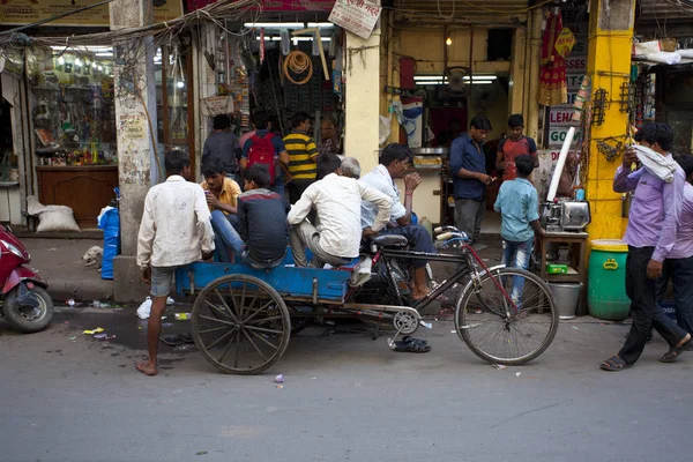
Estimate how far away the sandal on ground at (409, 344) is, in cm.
571.1
